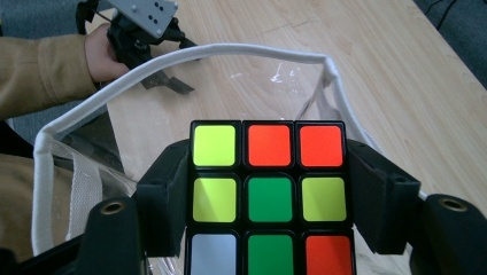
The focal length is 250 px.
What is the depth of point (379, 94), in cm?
41.5
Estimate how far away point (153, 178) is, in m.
0.07
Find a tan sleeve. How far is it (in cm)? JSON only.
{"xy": [45, 72], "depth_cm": 36.1}
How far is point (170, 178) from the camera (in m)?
0.07
